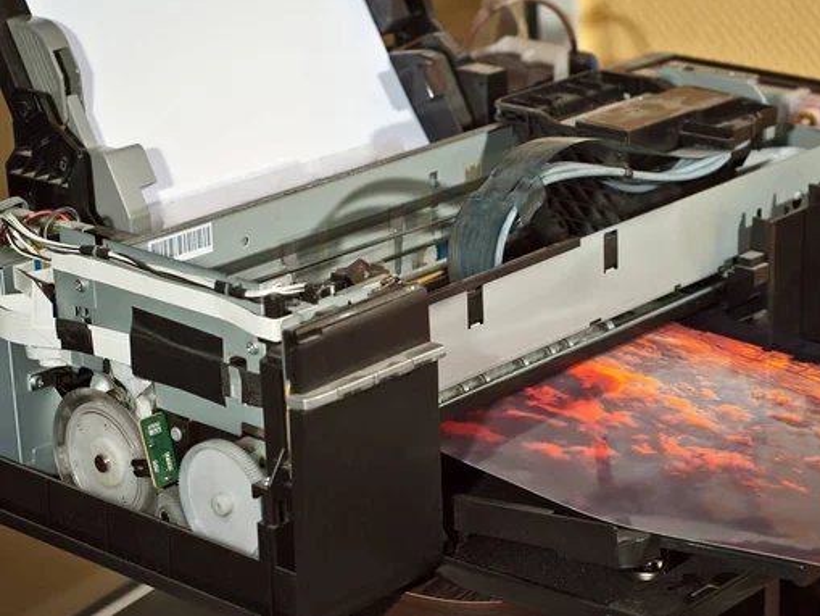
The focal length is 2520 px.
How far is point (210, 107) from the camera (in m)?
1.442
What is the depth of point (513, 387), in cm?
131.5
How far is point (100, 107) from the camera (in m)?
1.386
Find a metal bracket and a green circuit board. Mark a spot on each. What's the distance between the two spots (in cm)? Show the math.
Metal bracket: at (368, 376), depth ~ 116.5 cm
Green circuit board: at (160, 450), depth ~ 124.4 cm
Gap across the image ~ 11.3 cm
Depth gap = 124.4 - 116.5 = 7.9 cm
Total distance = sqrt(gap across the image**2 + depth gap**2) = sqrt(11.3**2 + 7.9**2) = 13.8 cm
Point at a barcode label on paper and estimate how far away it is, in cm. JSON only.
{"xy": [186, 244], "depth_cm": 131.7}
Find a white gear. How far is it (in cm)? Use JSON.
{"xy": [100, 449], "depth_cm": 128.1}
